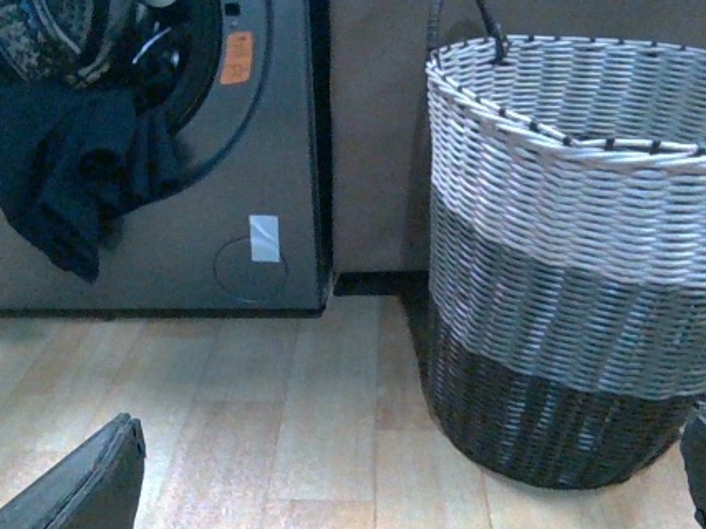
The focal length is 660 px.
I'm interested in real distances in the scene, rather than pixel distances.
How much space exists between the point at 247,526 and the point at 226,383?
0.237 metres

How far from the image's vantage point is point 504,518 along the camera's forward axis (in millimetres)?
742

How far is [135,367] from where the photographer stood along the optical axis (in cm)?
95.5

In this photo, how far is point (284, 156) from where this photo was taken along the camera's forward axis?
871 mm

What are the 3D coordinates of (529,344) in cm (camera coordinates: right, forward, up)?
(17.8, 66.8, -8.1)

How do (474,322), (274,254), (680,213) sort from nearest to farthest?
(680,213) → (474,322) → (274,254)

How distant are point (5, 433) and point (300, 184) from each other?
505 mm

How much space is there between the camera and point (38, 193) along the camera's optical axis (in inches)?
33.25

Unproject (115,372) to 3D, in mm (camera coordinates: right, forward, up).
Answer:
(-342, 939, -155)

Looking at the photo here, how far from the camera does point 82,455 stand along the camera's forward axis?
8.7cm

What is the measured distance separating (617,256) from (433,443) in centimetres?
37.0

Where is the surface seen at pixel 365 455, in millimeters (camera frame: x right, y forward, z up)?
(15, 826, -240)

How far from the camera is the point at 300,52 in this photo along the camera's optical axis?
0.810 meters

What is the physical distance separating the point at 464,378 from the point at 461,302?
9.0 centimetres

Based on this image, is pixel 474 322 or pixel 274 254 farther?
pixel 274 254

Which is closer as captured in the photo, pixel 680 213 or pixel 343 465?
pixel 680 213

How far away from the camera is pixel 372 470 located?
2.639 feet

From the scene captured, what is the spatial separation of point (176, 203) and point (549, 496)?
604 millimetres

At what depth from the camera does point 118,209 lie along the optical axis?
881 mm

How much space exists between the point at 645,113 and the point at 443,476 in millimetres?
508

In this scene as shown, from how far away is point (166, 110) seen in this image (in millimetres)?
854

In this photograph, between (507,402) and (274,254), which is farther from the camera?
(274,254)

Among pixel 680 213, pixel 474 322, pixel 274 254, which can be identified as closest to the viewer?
pixel 680 213
